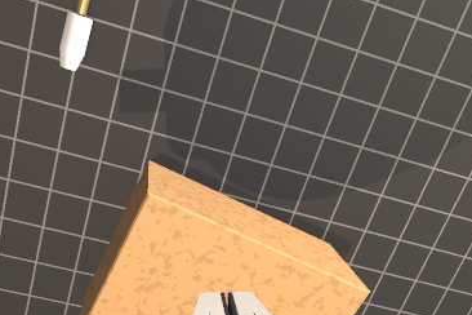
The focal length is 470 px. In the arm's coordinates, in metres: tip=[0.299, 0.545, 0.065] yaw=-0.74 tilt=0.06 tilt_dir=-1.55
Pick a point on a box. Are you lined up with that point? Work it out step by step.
Box: pixel (204, 256)
Where the gripper would land: (186, 160)
Offset right in the image ≈ 0.004 m
Offset up in the image ≈ -0.026 m
Image right, in the arm's axes = (cos(yaw), sin(yaw)) = (cos(-0.74), sin(-0.74)) = (0.738, -0.674)
Image up, in the arm's axes = (-sin(yaw), cos(yaw)) = (0.674, 0.738)
Move = offset right × image right + offset up × image up = 0.004 × (0.738, -0.674) + (-0.026) × (0.674, 0.738) = (-0.015, -0.022) m
New position = tip + move = (0.299, 0.545) + (-0.015, -0.022) = (0.284, 0.523) m
Distance to move = √((-0.015)² + (-0.022)²) = 0.027 m
Lined up (within 0.02 m)? 0.027 ≥ 0.02, so no
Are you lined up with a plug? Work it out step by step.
Plug: pixel (78, 27)
Where the gripper would land: (186, 160)
Offset right in the image ≈ -0.044 m
Offset up in the image ≈ 0.059 m
Image right, in the arm's axes = (cos(yaw), sin(yaw)) = (cos(-0.74), sin(-0.74)) = (0.738, -0.674)
Image up, in the arm's axes = (-sin(yaw), cos(yaw)) = (0.674, 0.738)
Move = offset right × image right + offset up × image up = -0.044 × (0.738, -0.674) + 0.059 × (0.674, 0.738) = (0.007, 0.073) m
New position = tip + move = (0.299, 0.545) + (0.007, 0.073) = (0.306, 0.618) m
Distance to move = √(0.007² + 0.073²) = 0.073 m
Lined up (within 0.02 m)? 0.073 ≥ 0.02, so no
